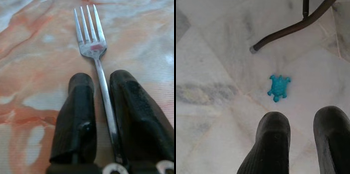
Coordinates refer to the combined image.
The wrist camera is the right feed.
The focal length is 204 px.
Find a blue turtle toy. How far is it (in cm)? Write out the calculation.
Position in the image: (279, 87)
Endpoints: (275, 101), (281, 75)
Size in pixels = √((281 - 275)² + (101 - 75)²) = 27 px
True size ≈ 9.2 cm
Depth = focal length × true size / size in pixels = 204 × 9.2 / 27 = 69.5 cm
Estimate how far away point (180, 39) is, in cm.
78.9
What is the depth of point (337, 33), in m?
0.674
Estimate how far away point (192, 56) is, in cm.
76.0
